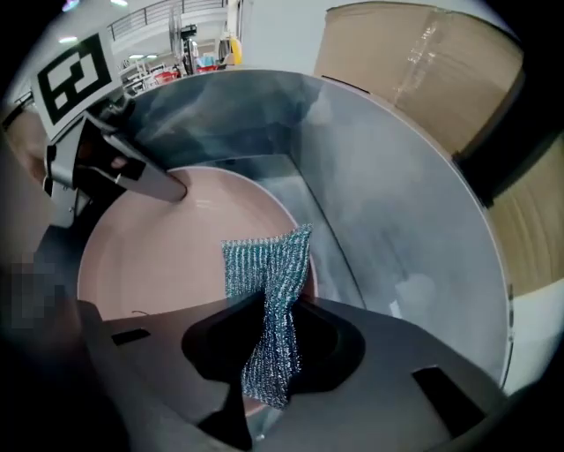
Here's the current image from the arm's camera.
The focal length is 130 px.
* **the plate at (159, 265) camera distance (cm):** 11
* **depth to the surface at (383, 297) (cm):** 9
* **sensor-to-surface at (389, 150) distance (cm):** 7
